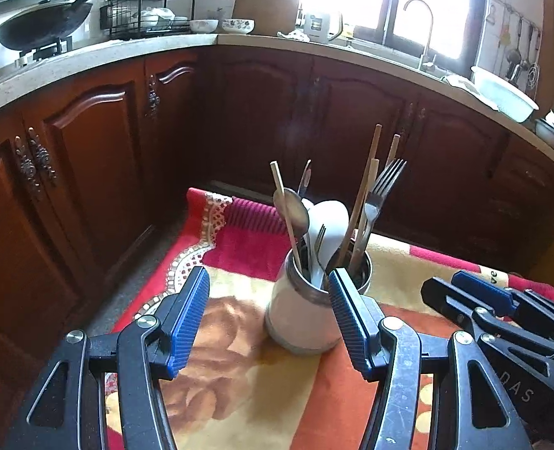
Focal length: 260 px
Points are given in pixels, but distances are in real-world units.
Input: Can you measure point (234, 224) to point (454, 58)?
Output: 1529 mm.
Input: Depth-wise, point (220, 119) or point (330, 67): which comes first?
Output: Point (330, 67).
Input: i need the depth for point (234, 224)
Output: 399 mm.
